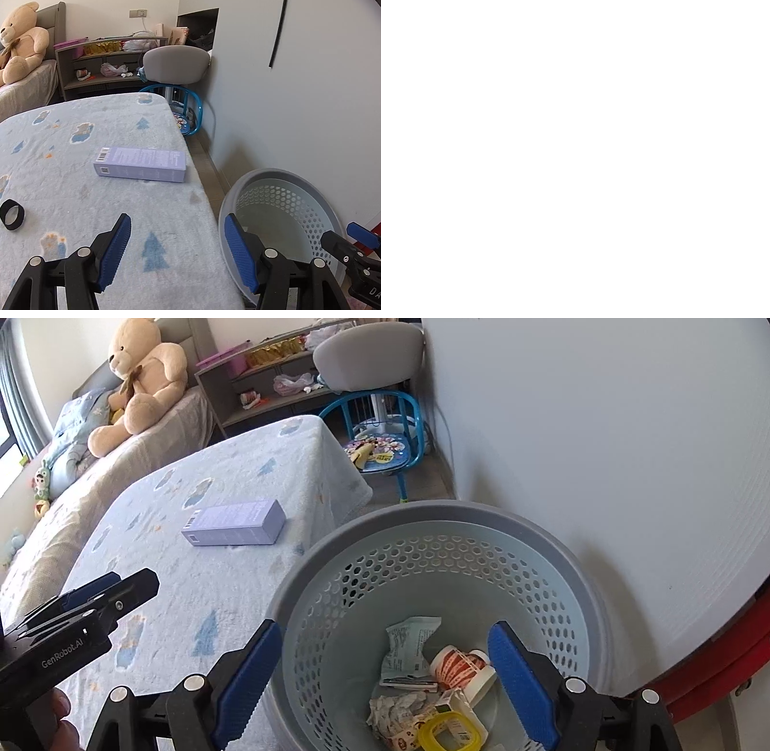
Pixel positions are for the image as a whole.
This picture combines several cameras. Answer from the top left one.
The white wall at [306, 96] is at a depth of 39 cm.
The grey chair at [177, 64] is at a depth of 84 cm.
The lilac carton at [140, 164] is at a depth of 27 cm.
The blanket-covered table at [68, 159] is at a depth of 29 cm.
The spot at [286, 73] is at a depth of 44 cm.
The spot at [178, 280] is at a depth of 17 cm.
